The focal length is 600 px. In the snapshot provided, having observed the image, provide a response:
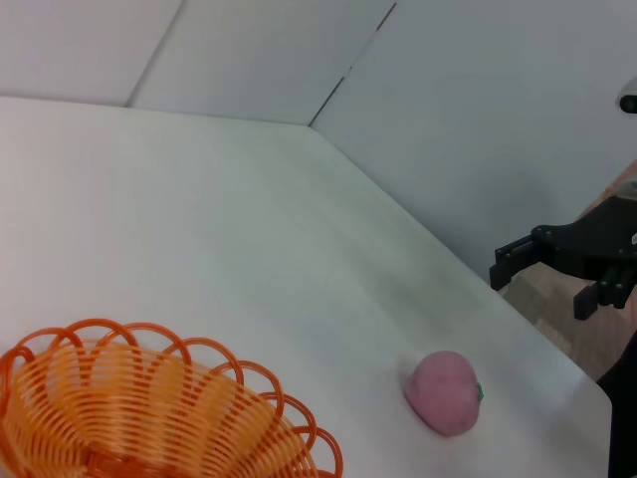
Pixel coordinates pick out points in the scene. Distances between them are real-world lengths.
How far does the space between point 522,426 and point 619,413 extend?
30.8cm

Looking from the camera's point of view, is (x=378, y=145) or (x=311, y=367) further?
(x=378, y=145)

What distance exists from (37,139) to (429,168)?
54.9 cm

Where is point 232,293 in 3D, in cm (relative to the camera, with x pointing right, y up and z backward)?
(-5.9, -3.8, -44.6)

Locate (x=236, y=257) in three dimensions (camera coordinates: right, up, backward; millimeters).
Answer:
(-61, -13, -489)

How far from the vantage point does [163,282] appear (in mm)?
409

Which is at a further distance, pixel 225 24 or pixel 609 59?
pixel 609 59

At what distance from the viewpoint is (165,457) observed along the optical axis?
0.958ft

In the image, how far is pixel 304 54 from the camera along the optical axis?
29.39 inches

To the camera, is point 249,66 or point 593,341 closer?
point 249,66

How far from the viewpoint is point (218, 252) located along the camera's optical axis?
0.478m

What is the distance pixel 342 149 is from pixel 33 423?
697 millimetres

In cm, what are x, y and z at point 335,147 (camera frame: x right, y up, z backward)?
(3.6, 14.0, -90.2)

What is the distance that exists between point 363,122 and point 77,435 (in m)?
0.686

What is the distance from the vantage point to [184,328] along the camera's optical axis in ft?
1.267

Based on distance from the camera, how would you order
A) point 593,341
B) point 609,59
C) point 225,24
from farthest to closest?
1. point 593,341
2. point 609,59
3. point 225,24

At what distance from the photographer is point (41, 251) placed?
1.195 ft

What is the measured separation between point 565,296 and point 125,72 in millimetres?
3341

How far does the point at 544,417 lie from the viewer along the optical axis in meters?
0.606

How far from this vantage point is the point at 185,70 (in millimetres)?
603

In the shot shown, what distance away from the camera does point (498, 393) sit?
1.923 ft

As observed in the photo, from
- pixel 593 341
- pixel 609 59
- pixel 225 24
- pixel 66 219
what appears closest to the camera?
pixel 66 219

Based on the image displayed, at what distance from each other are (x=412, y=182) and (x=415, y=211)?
4.2 centimetres
